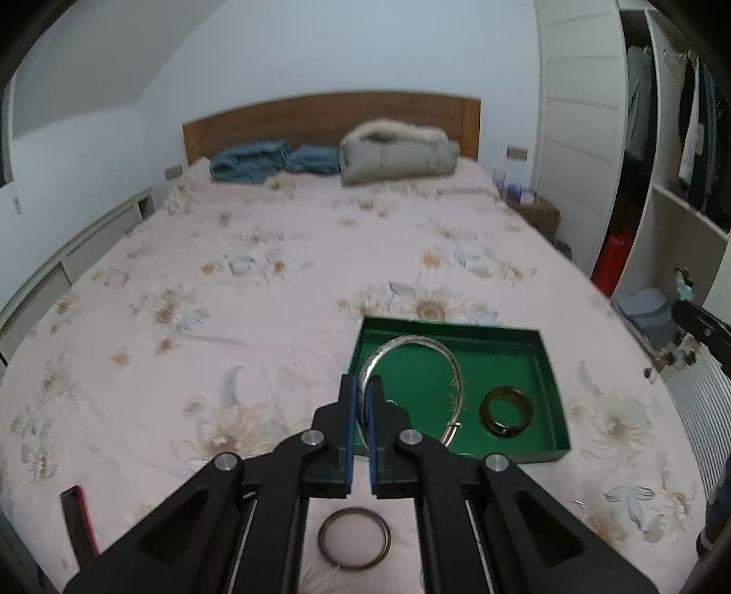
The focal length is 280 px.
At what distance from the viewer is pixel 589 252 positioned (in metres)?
1.13

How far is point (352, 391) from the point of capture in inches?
4.03

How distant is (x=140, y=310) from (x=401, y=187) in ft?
3.45

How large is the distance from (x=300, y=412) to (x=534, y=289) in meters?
0.54

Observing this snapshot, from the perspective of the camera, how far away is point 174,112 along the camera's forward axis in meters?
1.22

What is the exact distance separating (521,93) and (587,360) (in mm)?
1795

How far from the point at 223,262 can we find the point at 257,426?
50.2cm

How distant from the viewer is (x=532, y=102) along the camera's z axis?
3.980ft

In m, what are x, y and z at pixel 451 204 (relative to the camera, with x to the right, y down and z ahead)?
(0.339, -0.391, 0.982)

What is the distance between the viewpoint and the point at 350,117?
4.396 feet

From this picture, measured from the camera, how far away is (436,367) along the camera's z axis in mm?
403

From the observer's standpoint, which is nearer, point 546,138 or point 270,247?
point 270,247

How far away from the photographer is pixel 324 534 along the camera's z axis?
0.722 feet

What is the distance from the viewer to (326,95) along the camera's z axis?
125.5 centimetres

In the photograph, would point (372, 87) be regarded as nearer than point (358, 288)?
No

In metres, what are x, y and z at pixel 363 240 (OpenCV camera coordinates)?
(0.005, -0.180, 0.737)

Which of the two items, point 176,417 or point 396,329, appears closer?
point 176,417
